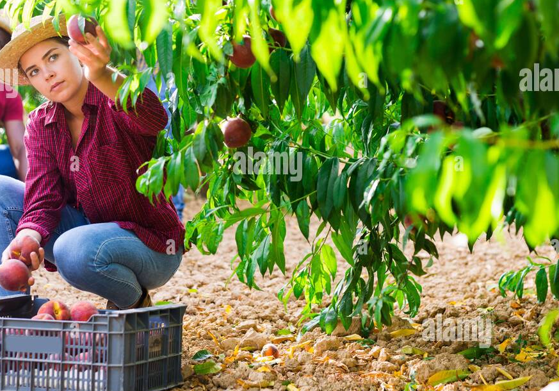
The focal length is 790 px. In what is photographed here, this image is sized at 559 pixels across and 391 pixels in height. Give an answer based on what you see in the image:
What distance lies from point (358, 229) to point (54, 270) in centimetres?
113

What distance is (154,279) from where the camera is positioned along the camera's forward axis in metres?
2.63

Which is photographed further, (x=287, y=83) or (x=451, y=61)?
(x=287, y=83)

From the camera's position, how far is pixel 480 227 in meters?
1.04

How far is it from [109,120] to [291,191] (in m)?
0.68

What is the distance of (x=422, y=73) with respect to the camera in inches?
46.7

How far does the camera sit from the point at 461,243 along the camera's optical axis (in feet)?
4.43

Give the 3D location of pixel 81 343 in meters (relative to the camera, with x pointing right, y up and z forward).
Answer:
(-0.52, -0.39, 2.08)

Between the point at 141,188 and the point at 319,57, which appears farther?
the point at 141,188

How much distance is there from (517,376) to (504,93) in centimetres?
121

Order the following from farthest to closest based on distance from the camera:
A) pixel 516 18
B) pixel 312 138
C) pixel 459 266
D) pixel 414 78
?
pixel 459 266 > pixel 312 138 > pixel 414 78 > pixel 516 18

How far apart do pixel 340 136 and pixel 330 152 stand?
19cm

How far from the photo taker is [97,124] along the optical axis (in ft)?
8.26

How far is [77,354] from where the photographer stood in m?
2.11

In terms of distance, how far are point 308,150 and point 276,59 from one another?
0.41 metres

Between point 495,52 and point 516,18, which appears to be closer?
point 516,18

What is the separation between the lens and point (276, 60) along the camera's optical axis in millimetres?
1901

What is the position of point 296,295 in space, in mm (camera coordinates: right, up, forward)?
(55, -329, 2609)

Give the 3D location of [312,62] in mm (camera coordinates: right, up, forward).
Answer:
(75, 306, 1829)

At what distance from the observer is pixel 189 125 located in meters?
2.27

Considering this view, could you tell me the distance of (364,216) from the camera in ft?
7.13

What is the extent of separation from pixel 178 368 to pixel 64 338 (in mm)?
397

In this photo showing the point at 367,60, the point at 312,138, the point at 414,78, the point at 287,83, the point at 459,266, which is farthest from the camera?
the point at 459,266
